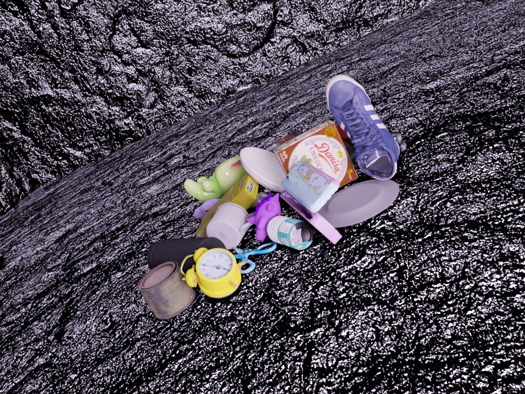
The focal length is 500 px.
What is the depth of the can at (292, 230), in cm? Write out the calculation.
Endpoints: (266, 225), (312, 239)
Actual size ≈ 9.4 cm
Size in the image = √((312 − 266)² + (239 − 225)²) = 48 px
Depth = focal length × actual size / size in the image = 500 × 9.4 / 48 = 97.9 cm
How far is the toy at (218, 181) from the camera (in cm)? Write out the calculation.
Endpoints: (189, 195), (244, 168)
Actual size ≈ 17.0 cm
Size in the image = √((244 − 189)² + (195 − 168)²) = 61 px
Depth = focal length × actual size / size in the image = 500 × 17.0 / 61 = 139.3 cm
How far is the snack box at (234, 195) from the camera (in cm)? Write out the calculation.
Endpoints: (197, 236), (255, 181)
Actual size ≈ 19.2 cm
Size in the image = √((255 − 197)² + (236 − 181)²) = 80 px
Depth = focal length × actual size / size in the image = 500 × 19.2 / 80 = 120.0 cm
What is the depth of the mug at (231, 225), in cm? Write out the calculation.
Endpoints: (241, 206), (220, 240)
Actual size ≈ 8.8 cm
Size in the image = √((241 − 220)² + (240 − 206)²) = 40 px
Depth = focal length × actual size / size in the image = 500 × 8.8 / 40 = 110.0 cm
